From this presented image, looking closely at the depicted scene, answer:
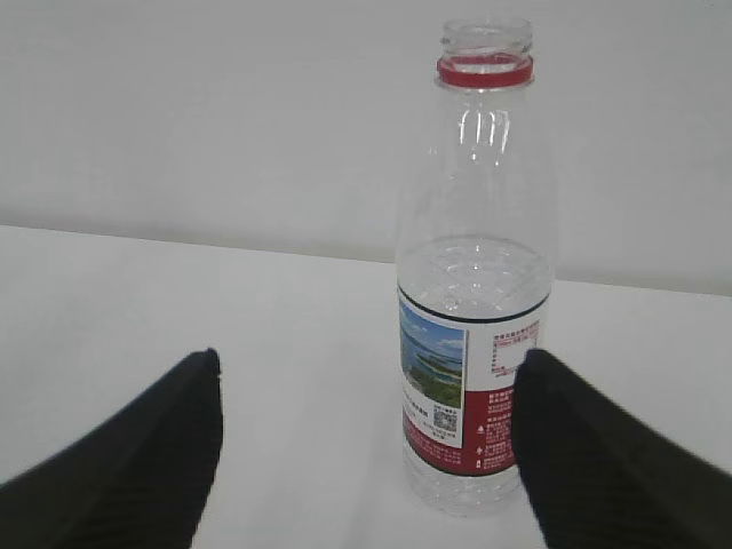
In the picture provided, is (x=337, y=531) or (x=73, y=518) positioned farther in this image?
(x=337, y=531)

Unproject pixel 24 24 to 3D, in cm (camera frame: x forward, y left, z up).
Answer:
(48.7, 29.6, 19.8)

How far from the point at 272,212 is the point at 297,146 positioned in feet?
0.243

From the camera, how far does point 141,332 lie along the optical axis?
16.86 inches

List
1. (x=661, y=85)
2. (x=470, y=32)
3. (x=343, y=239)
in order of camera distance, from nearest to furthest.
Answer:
(x=470, y=32) → (x=661, y=85) → (x=343, y=239)

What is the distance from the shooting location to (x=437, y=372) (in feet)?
0.763

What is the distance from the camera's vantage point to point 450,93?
0.619 feet

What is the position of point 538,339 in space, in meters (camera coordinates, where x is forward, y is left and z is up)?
(0.230, -0.069, -0.035)

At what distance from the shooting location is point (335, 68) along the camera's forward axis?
1.427 ft

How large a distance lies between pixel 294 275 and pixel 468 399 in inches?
10.92

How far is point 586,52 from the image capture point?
38.2 cm

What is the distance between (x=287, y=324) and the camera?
42.7 centimetres

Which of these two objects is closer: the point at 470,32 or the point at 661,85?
the point at 470,32

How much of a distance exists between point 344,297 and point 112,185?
0.906 feet

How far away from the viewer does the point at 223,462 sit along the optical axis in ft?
1.049

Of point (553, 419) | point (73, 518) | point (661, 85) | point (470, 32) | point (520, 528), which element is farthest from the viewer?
point (661, 85)

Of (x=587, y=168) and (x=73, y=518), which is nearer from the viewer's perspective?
(x=73, y=518)

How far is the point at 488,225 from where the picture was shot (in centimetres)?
20.8

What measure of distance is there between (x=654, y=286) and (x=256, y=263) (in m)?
0.336

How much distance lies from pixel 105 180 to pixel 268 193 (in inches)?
6.80

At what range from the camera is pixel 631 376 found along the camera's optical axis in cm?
35.7

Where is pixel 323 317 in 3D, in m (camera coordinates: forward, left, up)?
(0.431, 0.035, -0.049)

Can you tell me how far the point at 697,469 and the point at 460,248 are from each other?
0.143 meters
